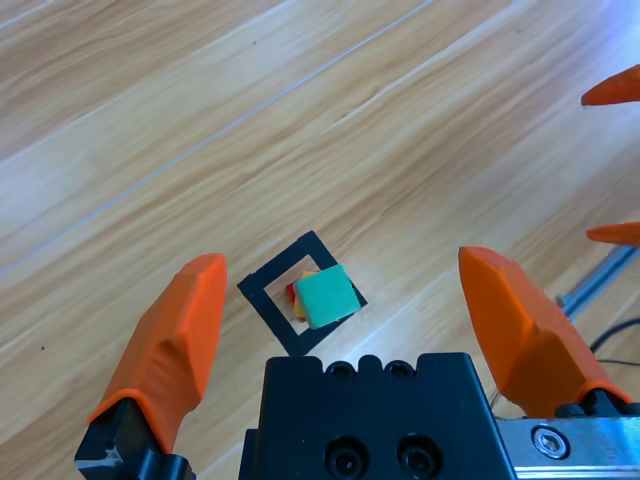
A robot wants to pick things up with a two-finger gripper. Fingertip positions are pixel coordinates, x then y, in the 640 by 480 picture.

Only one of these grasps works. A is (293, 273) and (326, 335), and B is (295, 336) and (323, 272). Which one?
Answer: A

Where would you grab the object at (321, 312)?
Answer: [[287, 313], [356, 283]]

